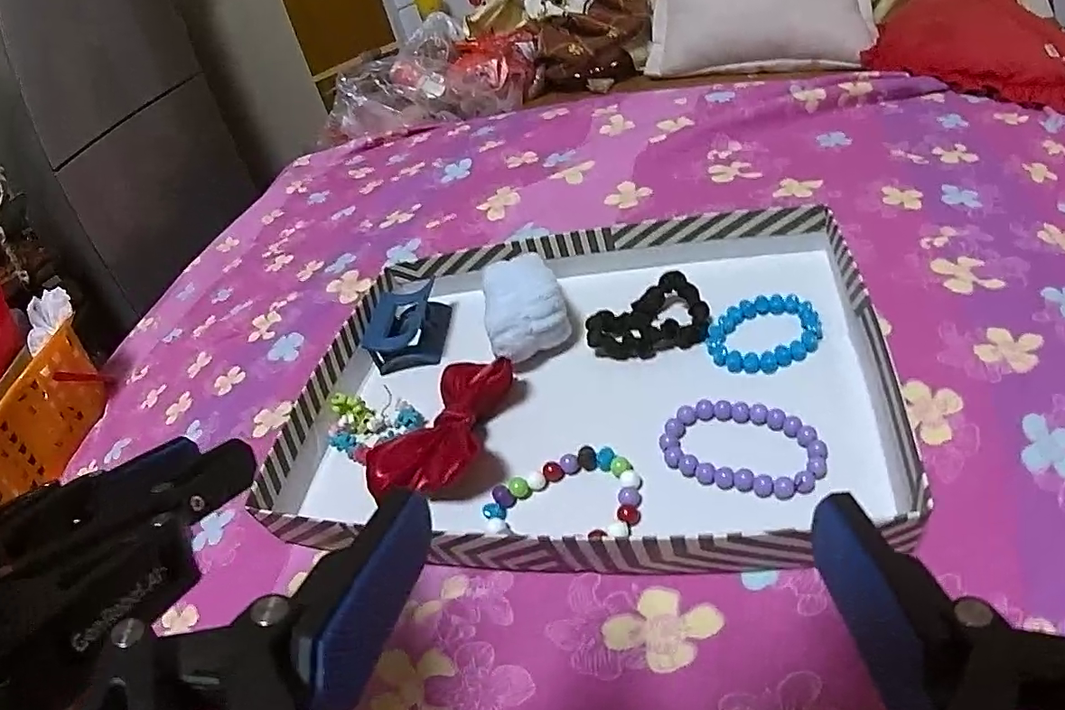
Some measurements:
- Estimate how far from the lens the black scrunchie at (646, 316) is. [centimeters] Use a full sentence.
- The black scrunchie at (646, 316) appears at a camera distance of 33.2 cm.
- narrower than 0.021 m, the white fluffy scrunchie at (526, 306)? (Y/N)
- N
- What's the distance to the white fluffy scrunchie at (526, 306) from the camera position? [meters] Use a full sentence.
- From the viewpoint of this photo, the white fluffy scrunchie at (526, 306) is 0.312 m away.
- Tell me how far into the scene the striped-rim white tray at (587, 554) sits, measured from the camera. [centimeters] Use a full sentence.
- The striped-rim white tray at (587, 554) sits 20.4 cm from the camera.
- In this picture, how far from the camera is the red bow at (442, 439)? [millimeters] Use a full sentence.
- In camera coordinates, the red bow at (442, 439) has a depth of 272 mm.
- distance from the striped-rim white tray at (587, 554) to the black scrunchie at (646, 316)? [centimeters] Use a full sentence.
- The vector from the striped-rim white tray at (587, 554) to the black scrunchie at (646, 316) has a length of 16.4 cm.
